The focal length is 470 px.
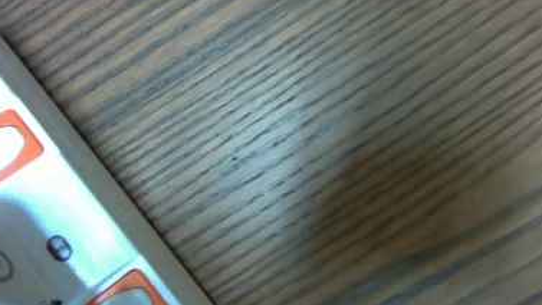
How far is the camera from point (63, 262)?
0.124 m

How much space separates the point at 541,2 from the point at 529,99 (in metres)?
0.029

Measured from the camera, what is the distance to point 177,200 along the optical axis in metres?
0.146

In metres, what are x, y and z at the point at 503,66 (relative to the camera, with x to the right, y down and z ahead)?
(0.069, -0.025, 0.133)

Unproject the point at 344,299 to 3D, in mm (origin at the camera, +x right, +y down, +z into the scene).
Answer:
(22, 44, 137)

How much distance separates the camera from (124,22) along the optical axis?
15.1 centimetres

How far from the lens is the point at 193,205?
14.6 cm

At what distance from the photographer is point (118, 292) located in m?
0.125

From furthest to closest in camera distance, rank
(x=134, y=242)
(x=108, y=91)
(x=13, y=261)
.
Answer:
(x=108, y=91)
(x=134, y=242)
(x=13, y=261)

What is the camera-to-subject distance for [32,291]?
4.20 inches

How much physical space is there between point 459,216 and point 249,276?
0.066 metres

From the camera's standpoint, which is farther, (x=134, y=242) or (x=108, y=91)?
(x=108, y=91)

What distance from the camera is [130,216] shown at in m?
0.138

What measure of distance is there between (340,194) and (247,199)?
28 millimetres

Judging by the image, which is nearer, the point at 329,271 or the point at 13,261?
the point at 13,261

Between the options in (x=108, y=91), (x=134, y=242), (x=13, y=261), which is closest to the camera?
(x=13, y=261)

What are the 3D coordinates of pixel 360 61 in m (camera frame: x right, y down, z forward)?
(0.027, -0.027, 0.140)

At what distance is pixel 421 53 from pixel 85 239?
0.352ft

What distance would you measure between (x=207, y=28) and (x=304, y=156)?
0.049 meters

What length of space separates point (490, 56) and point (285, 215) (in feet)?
0.254

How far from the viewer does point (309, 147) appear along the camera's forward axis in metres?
0.141

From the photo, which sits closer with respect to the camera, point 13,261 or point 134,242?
point 13,261

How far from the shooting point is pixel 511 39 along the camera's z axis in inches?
5.23
